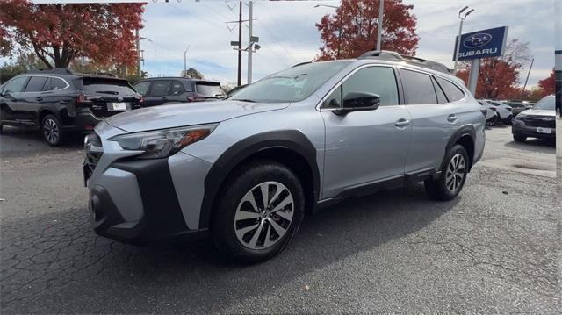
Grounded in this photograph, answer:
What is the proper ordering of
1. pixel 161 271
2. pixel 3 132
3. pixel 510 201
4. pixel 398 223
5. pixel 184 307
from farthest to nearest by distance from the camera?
pixel 3 132 > pixel 510 201 > pixel 398 223 > pixel 161 271 > pixel 184 307

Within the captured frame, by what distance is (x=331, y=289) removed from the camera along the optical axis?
238cm

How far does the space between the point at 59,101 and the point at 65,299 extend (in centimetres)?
612

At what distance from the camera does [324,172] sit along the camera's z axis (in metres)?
2.88

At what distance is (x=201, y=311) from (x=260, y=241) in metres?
0.69

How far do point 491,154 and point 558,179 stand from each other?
276 centimetres

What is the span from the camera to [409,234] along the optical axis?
10.9 feet

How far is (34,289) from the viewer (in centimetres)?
227

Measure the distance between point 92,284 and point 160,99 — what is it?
7940 mm

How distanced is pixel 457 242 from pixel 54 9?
1452 centimetres

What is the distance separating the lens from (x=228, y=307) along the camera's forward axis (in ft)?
7.10

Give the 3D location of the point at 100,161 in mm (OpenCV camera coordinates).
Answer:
(-1220, 30, 2326)

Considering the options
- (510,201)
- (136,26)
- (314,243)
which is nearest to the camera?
(314,243)

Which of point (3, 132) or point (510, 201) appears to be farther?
point (3, 132)

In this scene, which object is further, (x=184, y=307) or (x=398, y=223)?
(x=398, y=223)

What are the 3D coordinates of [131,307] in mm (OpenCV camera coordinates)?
(-924, 926, 2123)

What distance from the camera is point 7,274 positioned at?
2.46 m

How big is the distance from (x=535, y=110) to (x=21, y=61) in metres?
28.5

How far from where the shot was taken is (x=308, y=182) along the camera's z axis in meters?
2.88

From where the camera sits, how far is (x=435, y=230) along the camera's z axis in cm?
347

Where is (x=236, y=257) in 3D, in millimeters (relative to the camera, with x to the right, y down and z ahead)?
(-325, 733, 2520)

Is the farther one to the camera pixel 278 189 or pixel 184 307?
pixel 278 189

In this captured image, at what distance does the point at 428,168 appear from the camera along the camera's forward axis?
3.91 meters
